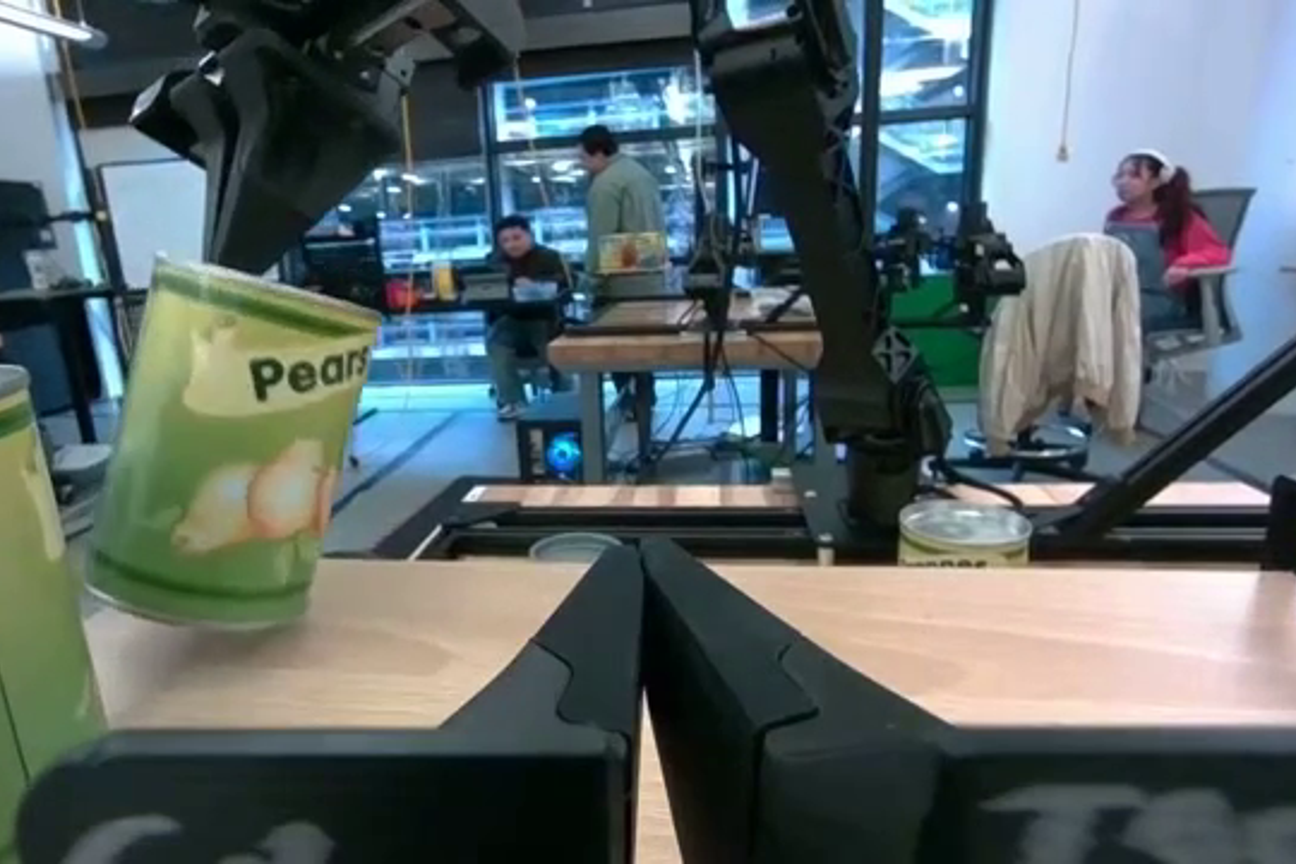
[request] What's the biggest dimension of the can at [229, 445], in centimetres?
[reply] That's around 9.4 centimetres.
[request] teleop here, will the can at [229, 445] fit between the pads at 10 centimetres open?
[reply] Yep
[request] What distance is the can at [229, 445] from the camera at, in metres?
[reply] Close to 0.205 metres.
